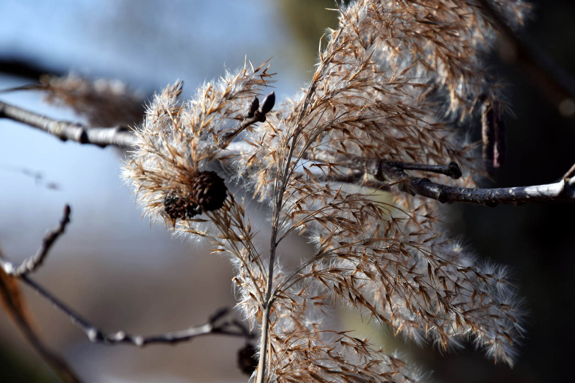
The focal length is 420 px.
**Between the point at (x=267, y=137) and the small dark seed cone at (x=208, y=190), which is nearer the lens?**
small dark seed cone at (x=208, y=190)

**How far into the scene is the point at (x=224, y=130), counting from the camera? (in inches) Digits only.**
7

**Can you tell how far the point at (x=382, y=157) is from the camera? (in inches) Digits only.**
8

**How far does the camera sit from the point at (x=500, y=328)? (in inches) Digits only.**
7

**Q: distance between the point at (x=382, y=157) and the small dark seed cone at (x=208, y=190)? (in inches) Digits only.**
3

